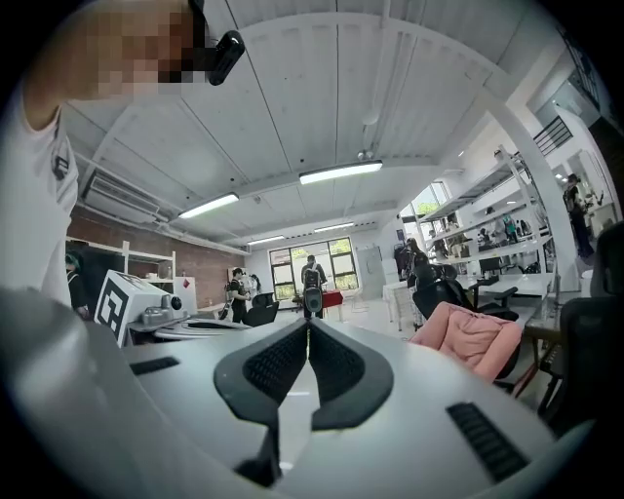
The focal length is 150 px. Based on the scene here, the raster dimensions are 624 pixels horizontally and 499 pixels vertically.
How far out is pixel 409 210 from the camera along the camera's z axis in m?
5.623

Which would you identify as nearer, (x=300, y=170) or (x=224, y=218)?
(x=300, y=170)

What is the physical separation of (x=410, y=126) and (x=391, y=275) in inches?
187.28

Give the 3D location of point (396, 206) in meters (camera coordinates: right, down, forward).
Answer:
(2.463, -1.225, 3.917)

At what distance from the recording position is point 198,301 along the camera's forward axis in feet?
10.643

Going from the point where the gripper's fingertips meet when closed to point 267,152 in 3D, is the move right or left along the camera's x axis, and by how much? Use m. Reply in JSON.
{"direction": "left", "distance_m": 0.605}

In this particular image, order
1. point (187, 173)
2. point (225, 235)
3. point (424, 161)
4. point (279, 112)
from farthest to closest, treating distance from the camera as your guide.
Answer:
point (225, 235) → point (424, 161) → point (187, 173) → point (279, 112)

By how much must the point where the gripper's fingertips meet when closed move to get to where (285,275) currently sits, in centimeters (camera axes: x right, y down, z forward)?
(-97.6, 93.9, 505.8)

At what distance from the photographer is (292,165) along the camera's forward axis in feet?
6.876

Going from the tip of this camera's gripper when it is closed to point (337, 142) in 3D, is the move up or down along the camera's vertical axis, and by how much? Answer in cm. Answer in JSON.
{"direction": "up", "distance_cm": 150.8}

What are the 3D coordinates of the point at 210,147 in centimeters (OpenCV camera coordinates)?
(-127.9, -125.0, 140.6)

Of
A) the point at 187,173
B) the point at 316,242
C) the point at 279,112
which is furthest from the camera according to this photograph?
the point at 316,242

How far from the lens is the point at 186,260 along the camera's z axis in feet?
10.344

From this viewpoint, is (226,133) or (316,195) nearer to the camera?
(226,133)

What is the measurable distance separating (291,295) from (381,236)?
3.993 m

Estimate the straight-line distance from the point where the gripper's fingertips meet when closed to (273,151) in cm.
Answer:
220.5

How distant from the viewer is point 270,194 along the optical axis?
9.096ft

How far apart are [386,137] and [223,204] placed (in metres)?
2.665

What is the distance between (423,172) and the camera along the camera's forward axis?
2432mm

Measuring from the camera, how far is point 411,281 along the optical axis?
2082 mm

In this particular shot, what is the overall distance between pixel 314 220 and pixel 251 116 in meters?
3.056

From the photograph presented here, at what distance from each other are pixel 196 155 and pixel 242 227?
2.676 meters

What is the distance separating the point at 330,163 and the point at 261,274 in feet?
13.965

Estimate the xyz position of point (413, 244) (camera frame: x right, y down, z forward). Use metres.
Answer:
(1.717, -0.060, 2.214)

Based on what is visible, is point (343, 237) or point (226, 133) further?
point (343, 237)

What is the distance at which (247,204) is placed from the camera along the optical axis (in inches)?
114.92

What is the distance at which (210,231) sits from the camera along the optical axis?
3.726 metres
